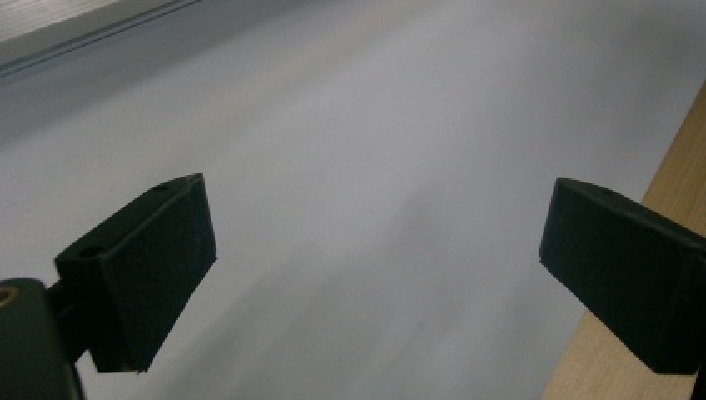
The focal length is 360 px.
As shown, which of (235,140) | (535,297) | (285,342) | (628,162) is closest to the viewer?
(285,342)

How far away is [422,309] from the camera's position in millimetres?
134

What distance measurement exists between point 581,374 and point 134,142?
199 mm

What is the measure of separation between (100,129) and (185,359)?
108 millimetres

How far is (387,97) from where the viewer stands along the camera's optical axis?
0.191 m

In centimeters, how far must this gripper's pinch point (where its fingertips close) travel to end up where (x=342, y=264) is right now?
3.8

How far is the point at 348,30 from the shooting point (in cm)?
21.6

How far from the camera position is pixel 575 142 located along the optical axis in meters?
0.193

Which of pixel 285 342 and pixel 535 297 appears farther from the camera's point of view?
pixel 535 297

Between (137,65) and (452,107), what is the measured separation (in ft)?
0.533

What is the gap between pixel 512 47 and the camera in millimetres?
229

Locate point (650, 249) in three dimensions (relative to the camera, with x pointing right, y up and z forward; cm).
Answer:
(5.4, -0.9, 6.5)

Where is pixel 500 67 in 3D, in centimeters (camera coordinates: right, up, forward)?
(8.9, 8.0, 21.7)

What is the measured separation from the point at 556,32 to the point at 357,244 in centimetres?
21.7

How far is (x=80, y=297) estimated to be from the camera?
6.1 centimetres

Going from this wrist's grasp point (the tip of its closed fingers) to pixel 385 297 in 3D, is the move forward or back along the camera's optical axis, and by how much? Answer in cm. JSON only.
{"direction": "forward", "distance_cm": 2.3}

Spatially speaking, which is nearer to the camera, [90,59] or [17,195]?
[17,195]

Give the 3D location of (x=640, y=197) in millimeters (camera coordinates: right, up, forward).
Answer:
(143, 1, 178)

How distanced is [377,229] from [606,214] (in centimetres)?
8.7

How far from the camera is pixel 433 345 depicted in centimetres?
12.7

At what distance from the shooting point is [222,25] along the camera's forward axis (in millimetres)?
203

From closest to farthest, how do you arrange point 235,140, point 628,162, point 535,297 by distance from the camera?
point 535,297 < point 235,140 < point 628,162

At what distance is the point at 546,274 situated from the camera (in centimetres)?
14.8

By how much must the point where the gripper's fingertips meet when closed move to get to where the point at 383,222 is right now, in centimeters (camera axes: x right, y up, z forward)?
(0.3, -0.7, 4.0)

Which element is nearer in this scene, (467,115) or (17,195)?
(17,195)

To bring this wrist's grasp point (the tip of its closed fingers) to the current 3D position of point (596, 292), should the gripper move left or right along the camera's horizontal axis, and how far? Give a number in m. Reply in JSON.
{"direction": "right", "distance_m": 0.042}

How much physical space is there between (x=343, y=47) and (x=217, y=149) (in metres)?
0.097
